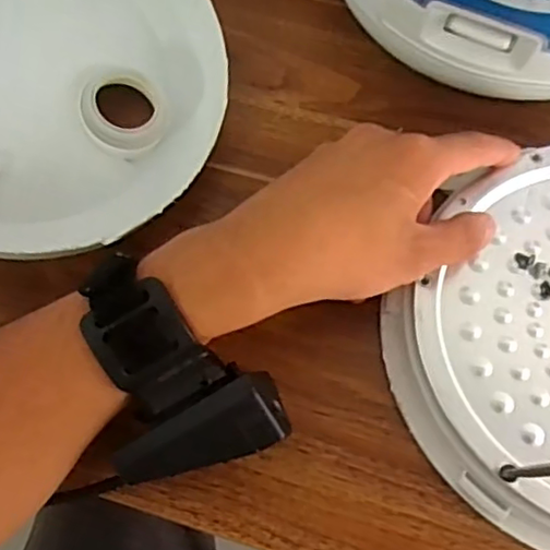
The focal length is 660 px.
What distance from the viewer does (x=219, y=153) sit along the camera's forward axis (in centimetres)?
35.3

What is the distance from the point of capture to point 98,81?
1.085ft

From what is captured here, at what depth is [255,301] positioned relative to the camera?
0.25m

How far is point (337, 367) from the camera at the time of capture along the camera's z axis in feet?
1.05

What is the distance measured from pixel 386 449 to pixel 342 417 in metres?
0.02

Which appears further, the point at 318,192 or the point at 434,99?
the point at 434,99

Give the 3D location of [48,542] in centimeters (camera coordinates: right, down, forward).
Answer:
(-15.8, 18.7, 44.7)

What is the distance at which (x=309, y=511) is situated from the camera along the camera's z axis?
29.6 cm

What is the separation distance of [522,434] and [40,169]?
25.4 cm

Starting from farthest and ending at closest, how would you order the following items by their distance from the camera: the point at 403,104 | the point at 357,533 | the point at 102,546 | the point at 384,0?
the point at 102,546
the point at 403,104
the point at 384,0
the point at 357,533

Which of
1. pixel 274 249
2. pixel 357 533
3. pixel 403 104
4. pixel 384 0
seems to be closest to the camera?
pixel 274 249

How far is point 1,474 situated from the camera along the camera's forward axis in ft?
0.79

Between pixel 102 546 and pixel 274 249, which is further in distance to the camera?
pixel 102 546

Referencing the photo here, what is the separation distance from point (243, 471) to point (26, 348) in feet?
0.37

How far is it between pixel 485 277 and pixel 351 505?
12.4 centimetres

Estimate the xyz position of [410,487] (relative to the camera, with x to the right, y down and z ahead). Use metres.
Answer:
(0.059, 0.094, 0.304)

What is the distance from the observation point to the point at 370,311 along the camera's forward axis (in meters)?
0.33

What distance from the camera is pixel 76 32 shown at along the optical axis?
1.092ft

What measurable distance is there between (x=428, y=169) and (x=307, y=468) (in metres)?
0.14

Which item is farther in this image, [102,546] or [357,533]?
[102,546]

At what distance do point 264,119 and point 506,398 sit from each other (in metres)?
0.19

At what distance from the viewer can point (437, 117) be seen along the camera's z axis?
37.0 centimetres

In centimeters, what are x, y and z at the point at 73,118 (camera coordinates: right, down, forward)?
(-10.1, -7.9, 32.2)
